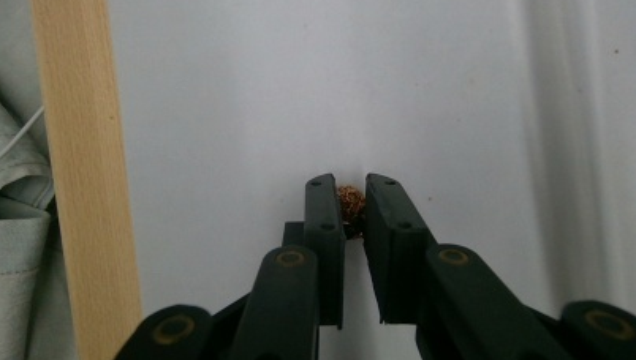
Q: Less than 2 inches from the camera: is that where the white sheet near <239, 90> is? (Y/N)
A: N.
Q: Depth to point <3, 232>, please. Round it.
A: 6 inches.
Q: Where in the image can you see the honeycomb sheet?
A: Can't see any honeycomb sheet.
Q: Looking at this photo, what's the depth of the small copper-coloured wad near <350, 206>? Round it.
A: 4 inches.
